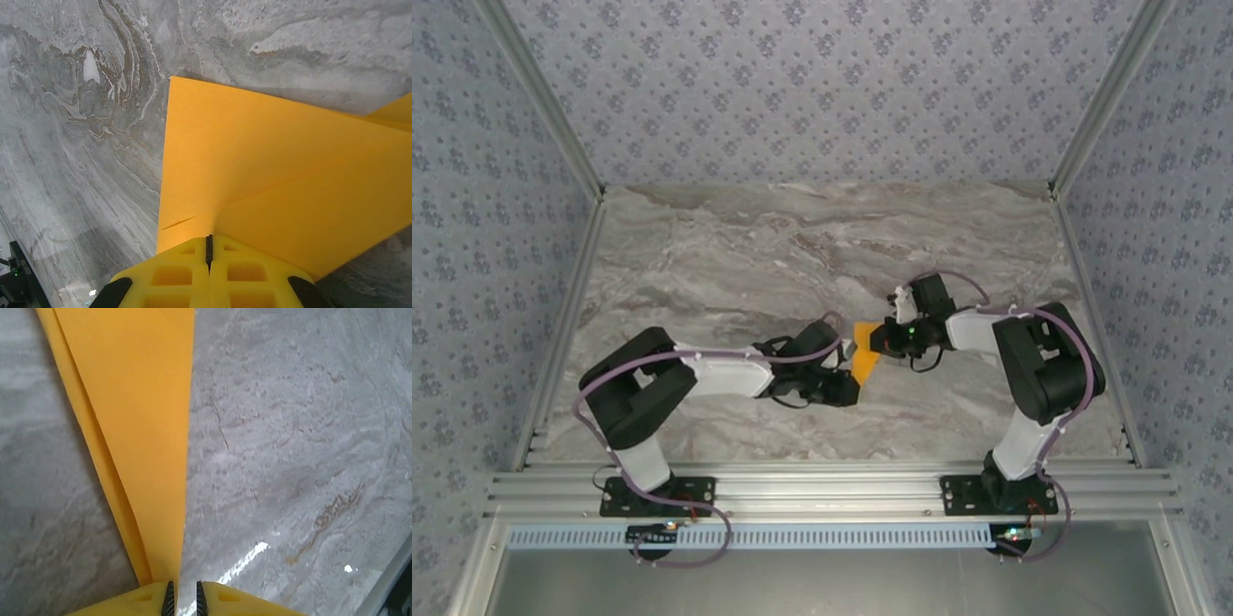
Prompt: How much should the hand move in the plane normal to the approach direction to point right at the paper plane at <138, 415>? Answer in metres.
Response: In the plane perpendicular to the gripper's axis, the tool must move to align with the paper plane at <138, 415> by 0.012 m left and 0.055 m up.

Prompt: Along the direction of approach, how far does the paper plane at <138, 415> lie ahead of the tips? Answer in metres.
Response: The remaining forward travel before the fingers are even with the paper plane at <138, 415> is 0.007 m.

